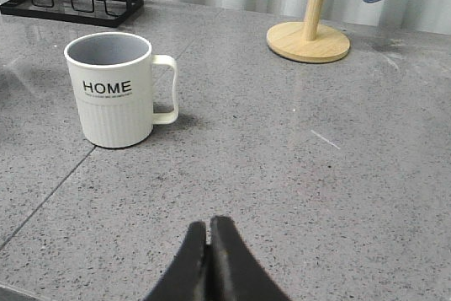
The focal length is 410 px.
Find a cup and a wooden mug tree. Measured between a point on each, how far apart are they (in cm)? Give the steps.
Cup: at (126, 54), depth ≈ 43.9 cm
Wooden mug tree: at (304, 41), depth ≈ 63.1 cm
Gap across the image ≈ 24.1 cm
Depth gap = 63.1 − 43.9 = 19.2 cm
Total distance = √(gap across the image² + depth gap²) = √(24.1² + 19.2²) = 30.8 cm
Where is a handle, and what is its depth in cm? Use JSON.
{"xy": [169, 117], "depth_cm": 45.4}
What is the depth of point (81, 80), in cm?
38.6
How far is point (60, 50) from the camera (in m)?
0.619
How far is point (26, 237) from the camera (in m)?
0.337
